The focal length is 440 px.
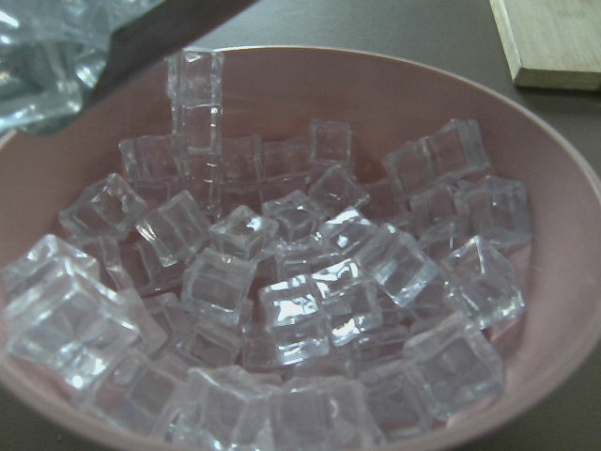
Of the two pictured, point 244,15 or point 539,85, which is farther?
point 244,15

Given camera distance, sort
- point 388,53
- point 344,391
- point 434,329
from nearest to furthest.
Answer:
point 344,391 < point 434,329 < point 388,53

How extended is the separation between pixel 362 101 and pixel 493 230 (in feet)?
0.29

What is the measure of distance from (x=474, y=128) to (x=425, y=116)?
0.92 inches

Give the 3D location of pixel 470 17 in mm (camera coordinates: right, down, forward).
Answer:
(146, -182, 375)

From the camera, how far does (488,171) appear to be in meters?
0.19

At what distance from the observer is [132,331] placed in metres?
0.14

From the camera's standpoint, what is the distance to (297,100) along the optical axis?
219mm

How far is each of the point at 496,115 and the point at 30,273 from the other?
18.4 cm

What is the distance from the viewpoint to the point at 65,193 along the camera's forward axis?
0.18 meters

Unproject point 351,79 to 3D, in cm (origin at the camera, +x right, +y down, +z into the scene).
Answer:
(2.4, -7.1, 21.0)

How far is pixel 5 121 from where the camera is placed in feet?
0.38

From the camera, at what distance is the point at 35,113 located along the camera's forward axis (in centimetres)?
12.1

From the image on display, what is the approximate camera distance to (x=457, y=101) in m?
0.20

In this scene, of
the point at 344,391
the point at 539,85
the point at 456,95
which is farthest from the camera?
the point at 539,85

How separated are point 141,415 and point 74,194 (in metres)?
0.11

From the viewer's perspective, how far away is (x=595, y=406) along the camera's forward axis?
0.20m

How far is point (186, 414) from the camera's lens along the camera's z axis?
0.383 feet

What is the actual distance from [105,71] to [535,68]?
0.961ft

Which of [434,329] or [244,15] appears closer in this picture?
[434,329]

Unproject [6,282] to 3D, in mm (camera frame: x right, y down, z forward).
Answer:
(-88, 16, 130)

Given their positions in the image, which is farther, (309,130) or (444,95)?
(309,130)

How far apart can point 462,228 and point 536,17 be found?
260 mm
